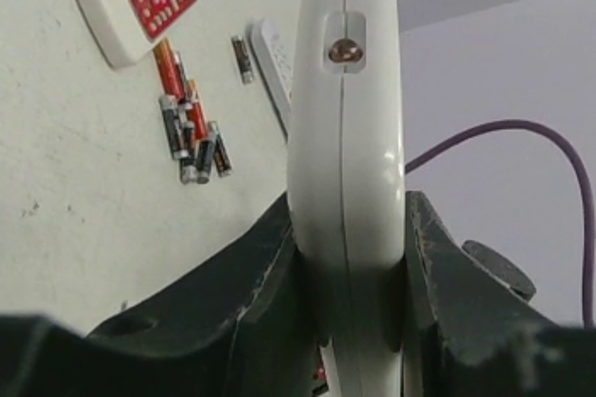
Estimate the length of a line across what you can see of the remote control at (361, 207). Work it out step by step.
True size ≈ 1.7 cm
Edges: (290, 207), (404, 207)
Apparent size = 404 − 290 = 114 px
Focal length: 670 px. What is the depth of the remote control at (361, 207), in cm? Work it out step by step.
Distance = focal length × true size / apparent size = 670 × 1.7 / 114 = 10.0 cm
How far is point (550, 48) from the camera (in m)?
0.984
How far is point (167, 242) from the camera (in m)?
0.411
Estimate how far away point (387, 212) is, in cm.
9.7
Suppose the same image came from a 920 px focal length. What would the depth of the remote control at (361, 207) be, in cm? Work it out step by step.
Distance = focal length × true size / apparent size = 920 × 1.7 / 114 = 13.7 cm
